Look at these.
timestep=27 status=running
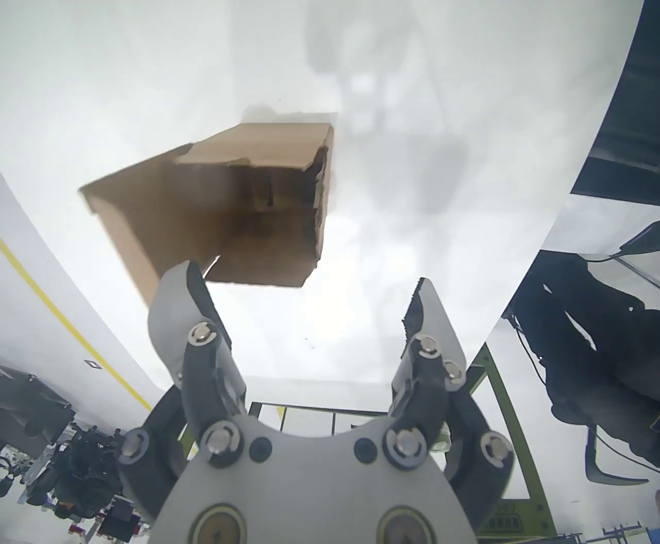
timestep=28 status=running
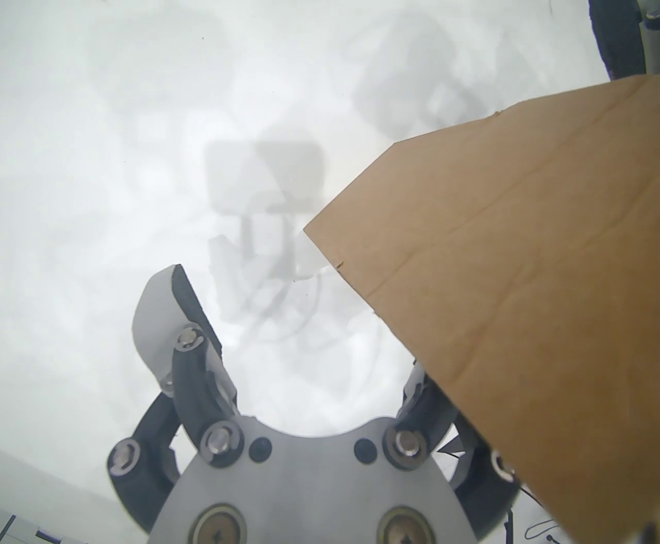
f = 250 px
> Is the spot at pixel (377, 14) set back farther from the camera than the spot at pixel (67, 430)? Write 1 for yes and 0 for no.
0
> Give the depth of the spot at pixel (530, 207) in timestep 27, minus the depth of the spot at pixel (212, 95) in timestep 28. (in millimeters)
95 mm
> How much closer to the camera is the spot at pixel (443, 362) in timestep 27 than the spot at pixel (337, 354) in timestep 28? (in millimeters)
118 mm
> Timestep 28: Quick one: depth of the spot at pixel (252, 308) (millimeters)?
about 173 mm
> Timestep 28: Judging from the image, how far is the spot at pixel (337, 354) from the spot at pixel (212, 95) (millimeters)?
about 191 mm
